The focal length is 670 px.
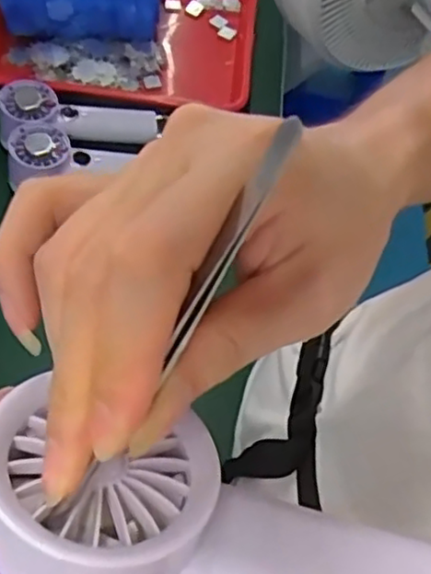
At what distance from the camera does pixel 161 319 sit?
14.2cm

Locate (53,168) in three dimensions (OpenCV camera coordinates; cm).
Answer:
(-16.8, -12.4, 69.5)

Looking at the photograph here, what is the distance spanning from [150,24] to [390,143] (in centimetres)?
68.6

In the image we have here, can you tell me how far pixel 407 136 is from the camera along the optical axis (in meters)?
0.25

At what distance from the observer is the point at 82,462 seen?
0.16 m

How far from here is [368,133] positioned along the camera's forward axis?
23.5 centimetres

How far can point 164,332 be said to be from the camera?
0.14m

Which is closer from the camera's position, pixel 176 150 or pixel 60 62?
pixel 176 150

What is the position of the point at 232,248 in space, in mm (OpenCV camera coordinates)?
(4, -9, 148)

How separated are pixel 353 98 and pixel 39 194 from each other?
166.6 cm

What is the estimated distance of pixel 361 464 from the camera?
32.9cm

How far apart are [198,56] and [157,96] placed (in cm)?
10.3

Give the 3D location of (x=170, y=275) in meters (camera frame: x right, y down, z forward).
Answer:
(-0.009, -0.003, 0.141)

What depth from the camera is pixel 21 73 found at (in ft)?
2.63

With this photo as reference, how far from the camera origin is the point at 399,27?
74.2 cm

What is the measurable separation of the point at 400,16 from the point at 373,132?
56.5 centimetres

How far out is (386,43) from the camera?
755 mm

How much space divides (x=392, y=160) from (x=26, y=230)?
0.413 ft

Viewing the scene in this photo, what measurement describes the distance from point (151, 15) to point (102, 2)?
0.07 meters
